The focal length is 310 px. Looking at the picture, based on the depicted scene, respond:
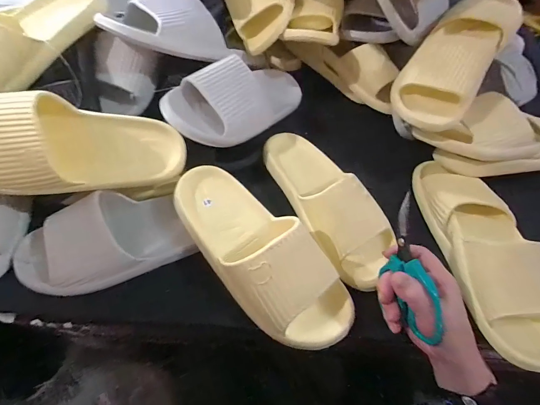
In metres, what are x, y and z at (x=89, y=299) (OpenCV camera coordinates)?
(-0.402, 0.215, 0.684)

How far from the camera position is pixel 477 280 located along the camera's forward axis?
0.341 meters

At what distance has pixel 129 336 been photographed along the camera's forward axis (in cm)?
67.7

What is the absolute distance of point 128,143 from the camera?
14.82 inches

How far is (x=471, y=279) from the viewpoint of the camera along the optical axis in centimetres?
34.5

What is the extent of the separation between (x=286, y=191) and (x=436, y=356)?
265 millimetres

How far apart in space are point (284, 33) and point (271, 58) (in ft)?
0.425

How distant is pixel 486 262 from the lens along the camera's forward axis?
1.136 ft

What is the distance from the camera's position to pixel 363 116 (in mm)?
546

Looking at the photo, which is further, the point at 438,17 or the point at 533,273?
the point at 438,17

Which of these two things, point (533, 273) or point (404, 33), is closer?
point (533, 273)

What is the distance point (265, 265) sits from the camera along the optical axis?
1.059ft

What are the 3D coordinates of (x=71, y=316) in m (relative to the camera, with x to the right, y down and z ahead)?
(-0.431, 0.248, 0.669)

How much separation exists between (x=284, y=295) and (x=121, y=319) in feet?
1.716

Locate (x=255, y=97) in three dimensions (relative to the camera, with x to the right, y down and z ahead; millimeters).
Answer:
(-22, -160, 467)

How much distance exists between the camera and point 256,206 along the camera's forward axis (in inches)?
15.53

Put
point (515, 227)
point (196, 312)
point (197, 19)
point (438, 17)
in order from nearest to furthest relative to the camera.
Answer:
point (515, 227) < point (197, 19) < point (438, 17) < point (196, 312)

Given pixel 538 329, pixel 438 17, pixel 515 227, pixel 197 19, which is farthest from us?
pixel 438 17

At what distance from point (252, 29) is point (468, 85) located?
339 mm

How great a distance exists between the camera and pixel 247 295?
1.103ft

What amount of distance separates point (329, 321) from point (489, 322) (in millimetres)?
164

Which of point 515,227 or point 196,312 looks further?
point 196,312

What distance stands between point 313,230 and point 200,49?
0.318 metres
